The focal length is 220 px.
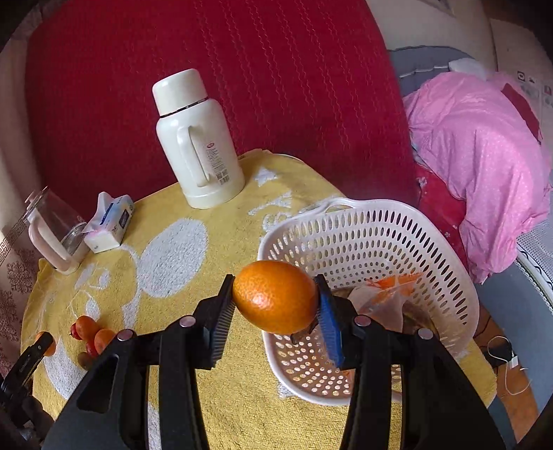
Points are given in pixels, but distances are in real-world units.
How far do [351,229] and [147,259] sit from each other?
1.009ft

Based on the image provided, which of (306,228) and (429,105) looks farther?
(429,105)

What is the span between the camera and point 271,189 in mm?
383

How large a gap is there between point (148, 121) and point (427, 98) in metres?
1.379

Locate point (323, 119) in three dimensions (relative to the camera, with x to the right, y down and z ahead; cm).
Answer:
(18.4, -40.9, 75.9)

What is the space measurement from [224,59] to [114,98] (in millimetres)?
450

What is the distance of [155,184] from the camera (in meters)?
0.729

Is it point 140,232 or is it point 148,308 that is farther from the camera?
point 140,232

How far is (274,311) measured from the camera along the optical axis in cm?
9.2

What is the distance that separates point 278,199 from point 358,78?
0.758 metres

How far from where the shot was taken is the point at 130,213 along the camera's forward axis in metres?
0.416

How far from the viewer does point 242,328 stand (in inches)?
8.04

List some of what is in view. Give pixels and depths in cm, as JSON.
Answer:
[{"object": "white basket", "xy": [374, 242], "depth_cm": 21.9}]

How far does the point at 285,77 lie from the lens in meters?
0.677

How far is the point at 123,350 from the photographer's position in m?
0.052

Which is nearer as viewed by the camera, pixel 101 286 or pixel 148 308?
pixel 148 308

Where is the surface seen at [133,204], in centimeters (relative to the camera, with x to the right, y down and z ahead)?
(-34.1, -5.0, 43.4)

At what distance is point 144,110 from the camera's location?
23.83 inches
